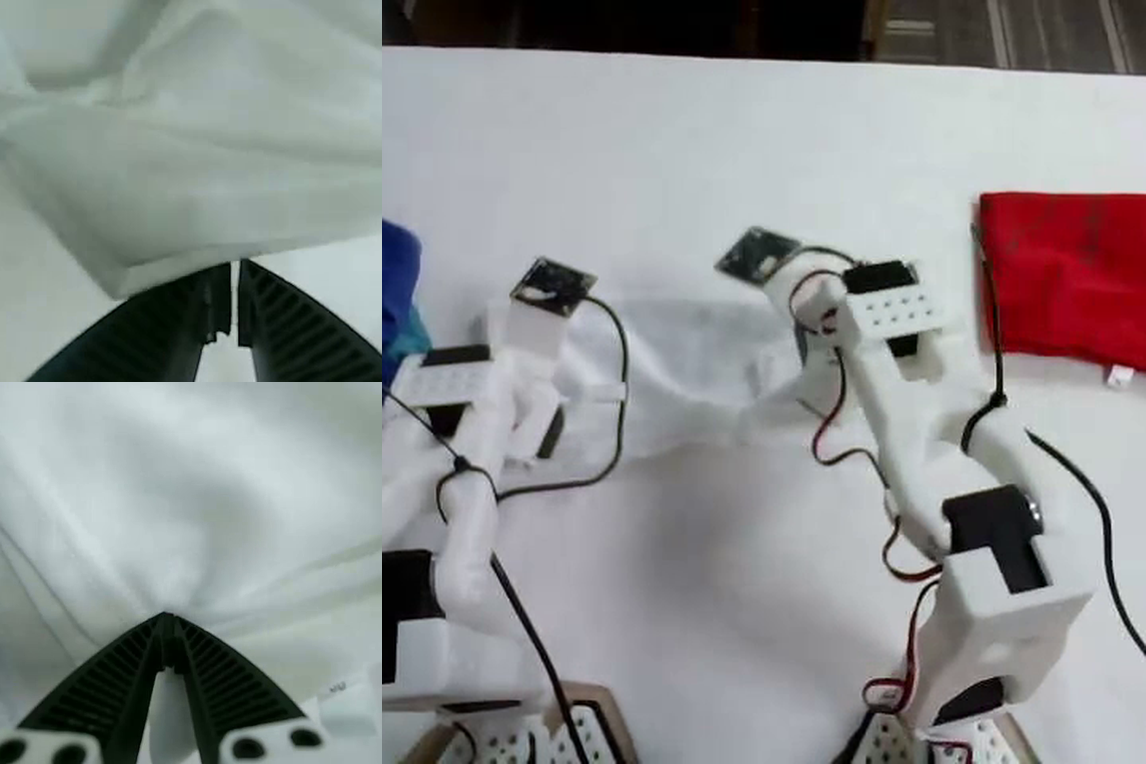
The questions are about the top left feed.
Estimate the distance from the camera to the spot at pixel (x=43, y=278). 14.8 centimeters
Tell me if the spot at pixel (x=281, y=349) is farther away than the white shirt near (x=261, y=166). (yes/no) no
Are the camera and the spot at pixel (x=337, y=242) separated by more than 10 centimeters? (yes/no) yes
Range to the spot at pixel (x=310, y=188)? 13.1 centimeters
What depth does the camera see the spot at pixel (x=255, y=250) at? 13.7 centimeters
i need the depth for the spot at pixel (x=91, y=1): 12.1 centimeters
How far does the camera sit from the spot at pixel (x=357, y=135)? 12.5 centimeters
